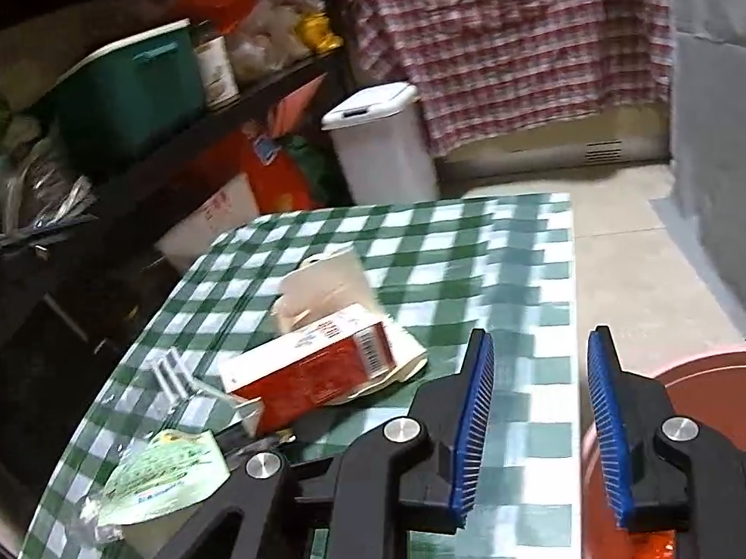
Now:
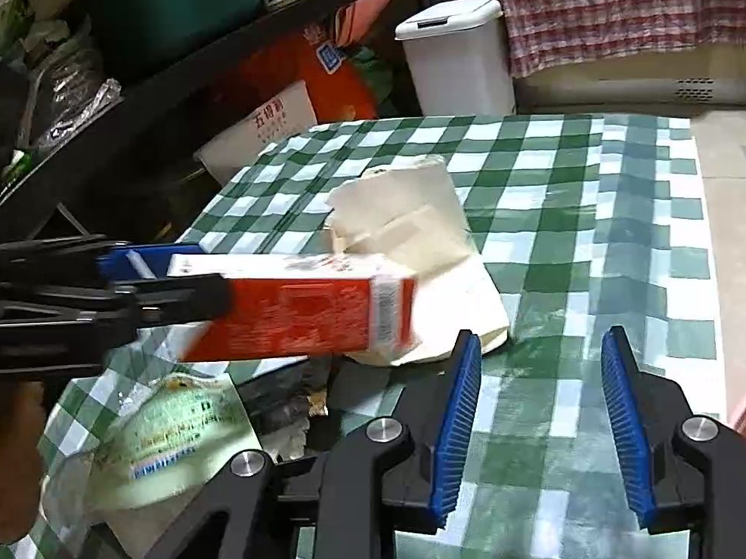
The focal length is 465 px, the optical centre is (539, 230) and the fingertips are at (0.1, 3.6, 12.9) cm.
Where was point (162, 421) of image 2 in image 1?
[158, 464]
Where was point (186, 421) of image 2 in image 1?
[176, 463]
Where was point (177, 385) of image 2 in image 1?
[168, 438]
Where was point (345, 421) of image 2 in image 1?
[306, 451]
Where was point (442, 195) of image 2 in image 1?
[361, 278]
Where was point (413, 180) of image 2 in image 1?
[341, 268]
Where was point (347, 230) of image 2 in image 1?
[292, 310]
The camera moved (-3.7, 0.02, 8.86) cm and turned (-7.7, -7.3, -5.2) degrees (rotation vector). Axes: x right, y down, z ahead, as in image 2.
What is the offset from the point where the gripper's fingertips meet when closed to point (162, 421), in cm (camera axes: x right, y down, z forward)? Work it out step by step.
Same point in image 1: (158, 464)
Lens distortion: too large to triangulate
Depth by eye ~ 16.0 cm
Right of the camera ~ -18.9 cm
Down from the camera ~ 9.6 cm
From the fingertips = (right, down, depth) - fingertips = (-18.9, 9.6, 16.0) - (0.1, 3.6, 12.9) = (-19.0, 6.0, 3.1) cm
Between the fingers? no
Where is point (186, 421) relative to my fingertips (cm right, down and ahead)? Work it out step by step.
Same point in image 1: (176, 463)
Lens distortion: too large to triangulate
Depth by eye ~ 16.3 cm
Right of the camera ~ -17.3 cm
Down from the camera ~ 9.3 cm
From the fingertips = (right, down, depth) - fingertips = (-17.3, 9.3, 16.3) - (0.1, 3.6, 12.9) = (-17.4, 5.7, 3.4) cm
Between the fingers? no
